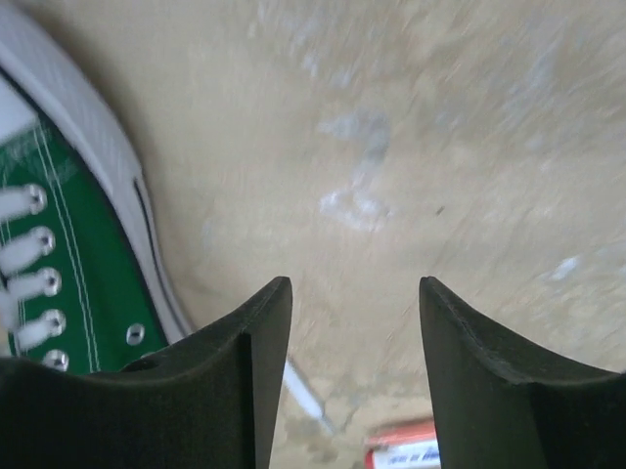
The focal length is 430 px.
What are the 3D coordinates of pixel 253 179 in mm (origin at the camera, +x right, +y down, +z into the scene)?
(-28, -27, 213)

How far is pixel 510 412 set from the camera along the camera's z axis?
0.187 feet

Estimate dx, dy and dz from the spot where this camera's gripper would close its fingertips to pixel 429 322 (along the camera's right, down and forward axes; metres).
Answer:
(0.020, 0.008, -0.027)

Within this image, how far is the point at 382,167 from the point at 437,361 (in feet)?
0.36

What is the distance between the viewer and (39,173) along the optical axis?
0.597ft

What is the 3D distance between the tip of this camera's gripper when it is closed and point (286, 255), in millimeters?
85

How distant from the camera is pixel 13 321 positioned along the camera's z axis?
0.619ft

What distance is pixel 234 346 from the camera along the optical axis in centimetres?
8.8

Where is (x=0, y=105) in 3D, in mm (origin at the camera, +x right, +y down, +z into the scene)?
(-119, -50, 176)

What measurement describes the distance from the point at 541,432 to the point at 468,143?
15.6 centimetres

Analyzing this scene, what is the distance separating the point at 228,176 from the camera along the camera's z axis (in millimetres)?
215

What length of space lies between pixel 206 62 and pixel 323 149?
0.206ft

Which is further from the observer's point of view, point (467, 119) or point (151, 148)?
point (151, 148)

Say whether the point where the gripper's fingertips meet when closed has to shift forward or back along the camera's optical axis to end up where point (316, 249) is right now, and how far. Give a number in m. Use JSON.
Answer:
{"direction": "forward", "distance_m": 0.075}

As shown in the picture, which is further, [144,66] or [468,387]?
[144,66]

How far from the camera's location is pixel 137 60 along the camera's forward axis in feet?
0.65

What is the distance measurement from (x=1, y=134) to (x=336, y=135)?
0.13 meters

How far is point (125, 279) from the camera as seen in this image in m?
0.21

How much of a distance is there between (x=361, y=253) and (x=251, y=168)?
6.9 cm

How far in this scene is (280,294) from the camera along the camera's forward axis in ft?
0.41

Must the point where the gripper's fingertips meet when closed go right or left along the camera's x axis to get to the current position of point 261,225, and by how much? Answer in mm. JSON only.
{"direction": "left", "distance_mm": 41}

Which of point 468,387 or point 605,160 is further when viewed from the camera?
point 605,160

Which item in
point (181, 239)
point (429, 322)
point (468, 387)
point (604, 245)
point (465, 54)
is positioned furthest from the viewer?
point (181, 239)

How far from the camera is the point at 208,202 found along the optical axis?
22.3 cm

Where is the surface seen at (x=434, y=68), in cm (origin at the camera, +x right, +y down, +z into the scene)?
(5.2, -7.0, 17.6)

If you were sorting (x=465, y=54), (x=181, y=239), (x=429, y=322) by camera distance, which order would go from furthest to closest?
(x=181, y=239), (x=465, y=54), (x=429, y=322)

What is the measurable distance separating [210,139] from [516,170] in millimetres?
144
